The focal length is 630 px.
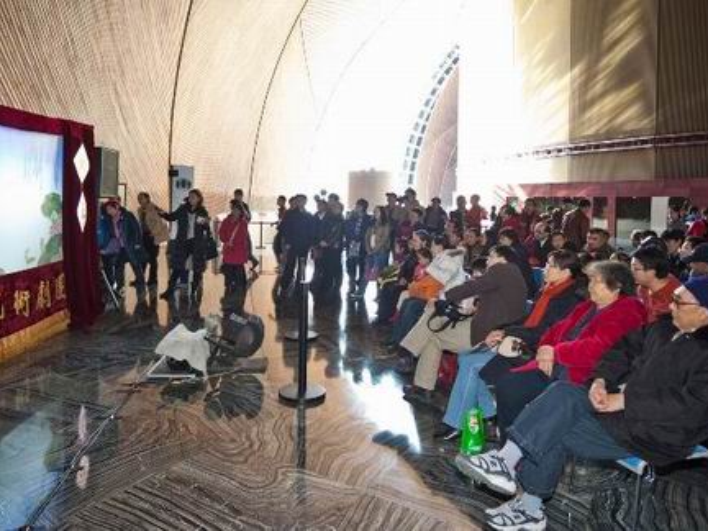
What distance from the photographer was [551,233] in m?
7.80

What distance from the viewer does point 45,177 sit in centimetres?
660

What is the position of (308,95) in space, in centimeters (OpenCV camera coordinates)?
(-181, -683, 2522)

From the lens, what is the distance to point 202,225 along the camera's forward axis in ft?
31.1

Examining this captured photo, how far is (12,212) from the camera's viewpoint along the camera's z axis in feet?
19.6

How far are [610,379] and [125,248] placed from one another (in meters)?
7.52

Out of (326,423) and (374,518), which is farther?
(326,423)

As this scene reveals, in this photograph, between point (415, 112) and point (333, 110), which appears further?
point (415, 112)

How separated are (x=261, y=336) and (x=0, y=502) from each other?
2.75 metres

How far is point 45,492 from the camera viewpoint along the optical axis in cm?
330

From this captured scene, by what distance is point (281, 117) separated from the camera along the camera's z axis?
22.3m

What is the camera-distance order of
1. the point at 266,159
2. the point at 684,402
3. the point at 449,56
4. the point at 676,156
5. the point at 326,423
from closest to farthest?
the point at 684,402
the point at 326,423
the point at 676,156
the point at 266,159
the point at 449,56

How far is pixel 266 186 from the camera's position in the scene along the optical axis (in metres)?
21.8

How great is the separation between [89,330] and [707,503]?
6329 millimetres

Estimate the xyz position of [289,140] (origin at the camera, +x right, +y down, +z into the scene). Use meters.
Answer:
(-2.46, -4.77, 23.82)

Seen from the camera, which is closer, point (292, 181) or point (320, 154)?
point (292, 181)

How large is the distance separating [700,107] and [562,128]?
3718 millimetres

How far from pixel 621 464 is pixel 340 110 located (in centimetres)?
2974

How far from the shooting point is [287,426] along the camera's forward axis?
4.27 meters

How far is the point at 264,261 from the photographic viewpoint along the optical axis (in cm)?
1583

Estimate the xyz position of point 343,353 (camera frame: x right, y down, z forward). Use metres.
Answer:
(-0.11, 0.89, 6.37)

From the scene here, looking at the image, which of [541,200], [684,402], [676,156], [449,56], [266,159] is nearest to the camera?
[684,402]

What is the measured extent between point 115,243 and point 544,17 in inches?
491
